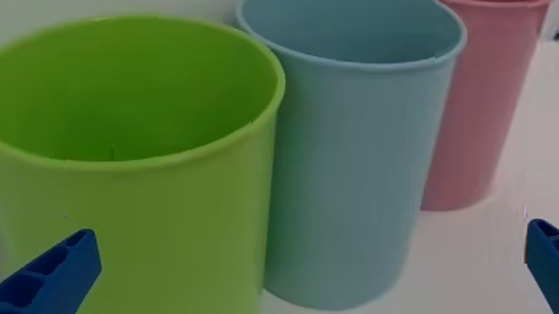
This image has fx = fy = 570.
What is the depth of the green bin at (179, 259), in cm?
30.3
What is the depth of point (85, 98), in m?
0.376
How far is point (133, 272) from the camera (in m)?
0.273
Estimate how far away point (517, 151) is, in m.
0.670
